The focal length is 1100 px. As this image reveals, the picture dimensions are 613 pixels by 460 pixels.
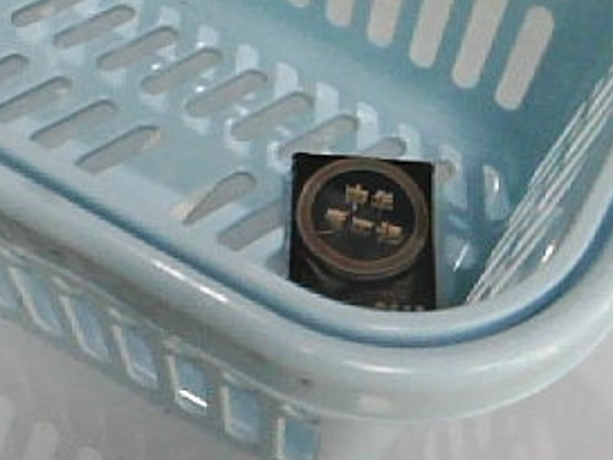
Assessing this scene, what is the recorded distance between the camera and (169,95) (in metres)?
0.463

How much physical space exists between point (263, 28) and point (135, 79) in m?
0.059

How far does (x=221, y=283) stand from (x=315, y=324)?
0.068 feet

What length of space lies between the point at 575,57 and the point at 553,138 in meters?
0.035

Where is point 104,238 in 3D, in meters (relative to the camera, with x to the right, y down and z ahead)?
(-0.041, 0.002, 0.224)

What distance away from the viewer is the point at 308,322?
218 millimetres

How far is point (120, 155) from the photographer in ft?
1.462

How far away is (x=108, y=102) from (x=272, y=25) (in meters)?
0.077

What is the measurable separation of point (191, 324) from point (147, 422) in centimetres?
18.5

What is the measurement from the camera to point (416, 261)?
40.4 cm

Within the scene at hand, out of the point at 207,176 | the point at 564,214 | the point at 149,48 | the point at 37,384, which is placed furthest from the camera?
the point at 149,48

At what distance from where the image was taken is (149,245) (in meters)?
0.224

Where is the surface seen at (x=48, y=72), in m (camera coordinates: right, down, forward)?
(-0.108, -0.066, 0.463)

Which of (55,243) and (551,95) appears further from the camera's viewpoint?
(551,95)

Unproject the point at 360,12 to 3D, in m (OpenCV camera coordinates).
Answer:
(0.021, -0.086, 0.445)

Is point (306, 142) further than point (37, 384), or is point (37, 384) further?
point (306, 142)

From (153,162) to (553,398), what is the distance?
18.1cm

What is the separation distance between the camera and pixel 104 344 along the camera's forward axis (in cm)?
36.2

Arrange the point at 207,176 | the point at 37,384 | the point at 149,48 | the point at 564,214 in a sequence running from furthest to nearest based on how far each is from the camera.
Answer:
the point at 149,48 > the point at 207,176 > the point at 37,384 > the point at 564,214

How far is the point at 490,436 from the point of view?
1.336ft

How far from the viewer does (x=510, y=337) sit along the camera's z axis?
0.218 meters

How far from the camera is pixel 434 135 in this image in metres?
0.461

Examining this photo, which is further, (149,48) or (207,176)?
(149,48)
